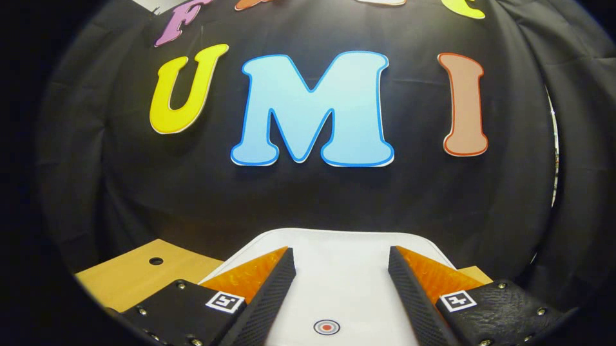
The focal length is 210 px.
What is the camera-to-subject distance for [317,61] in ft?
1.287

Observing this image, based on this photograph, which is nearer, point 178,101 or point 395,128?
point 395,128

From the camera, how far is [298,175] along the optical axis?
0.420 metres

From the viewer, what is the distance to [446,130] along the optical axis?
36.5cm

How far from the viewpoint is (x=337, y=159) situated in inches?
15.32

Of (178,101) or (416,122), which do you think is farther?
(178,101)

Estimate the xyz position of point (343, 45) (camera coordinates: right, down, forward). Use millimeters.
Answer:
(68, -336, 381)

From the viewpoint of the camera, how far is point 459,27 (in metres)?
0.314

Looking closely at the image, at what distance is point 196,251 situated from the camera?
1.752ft

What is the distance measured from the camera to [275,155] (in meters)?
0.412

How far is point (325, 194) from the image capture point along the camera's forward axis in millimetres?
421

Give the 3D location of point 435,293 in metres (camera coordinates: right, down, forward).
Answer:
(0.061, 0.073, 0.073)

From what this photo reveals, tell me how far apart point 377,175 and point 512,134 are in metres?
0.432

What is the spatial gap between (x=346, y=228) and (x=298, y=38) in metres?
0.531

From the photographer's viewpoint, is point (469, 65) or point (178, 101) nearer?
point (469, 65)

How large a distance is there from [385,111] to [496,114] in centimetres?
33.6

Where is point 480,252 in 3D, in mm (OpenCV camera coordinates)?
(501, 289, 406)

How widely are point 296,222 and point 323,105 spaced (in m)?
0.288

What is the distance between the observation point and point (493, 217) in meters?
0.387

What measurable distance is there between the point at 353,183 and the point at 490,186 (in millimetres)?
386

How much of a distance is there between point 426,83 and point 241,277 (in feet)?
1.609
